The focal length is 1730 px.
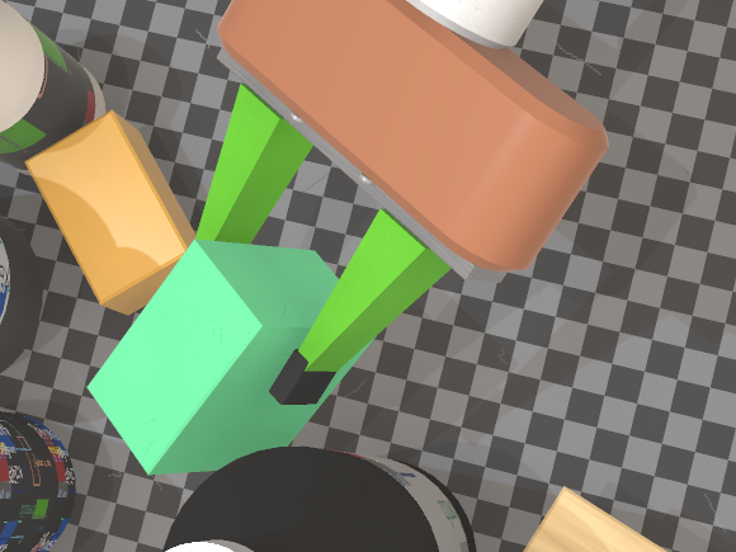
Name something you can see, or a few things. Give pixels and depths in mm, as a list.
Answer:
- box (216,357): 533 mm
- block (113,210): 645 mm

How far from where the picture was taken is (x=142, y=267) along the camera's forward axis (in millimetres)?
640

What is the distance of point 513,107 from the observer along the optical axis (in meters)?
0.489

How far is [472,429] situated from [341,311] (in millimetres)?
143

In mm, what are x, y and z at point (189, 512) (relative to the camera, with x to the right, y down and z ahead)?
(-49, 64, 471)

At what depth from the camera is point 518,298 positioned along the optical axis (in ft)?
2.176

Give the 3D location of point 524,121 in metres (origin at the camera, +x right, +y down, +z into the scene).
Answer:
(0.044, -0.043, 0.487)

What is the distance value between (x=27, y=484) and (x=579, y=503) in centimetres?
19.5

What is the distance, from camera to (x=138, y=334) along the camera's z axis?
21.75 inches

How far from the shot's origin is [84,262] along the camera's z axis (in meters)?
0.644

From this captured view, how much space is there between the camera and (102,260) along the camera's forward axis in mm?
643

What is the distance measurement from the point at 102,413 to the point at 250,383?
0.150 metres

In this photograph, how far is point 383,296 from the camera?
1.728ft

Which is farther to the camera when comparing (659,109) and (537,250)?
(659,109)

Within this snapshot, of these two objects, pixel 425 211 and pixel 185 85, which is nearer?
pixel 425 211

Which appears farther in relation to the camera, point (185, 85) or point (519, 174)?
point (185, 85)

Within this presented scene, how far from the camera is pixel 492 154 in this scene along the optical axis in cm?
49.3

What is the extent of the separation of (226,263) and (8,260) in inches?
5.54
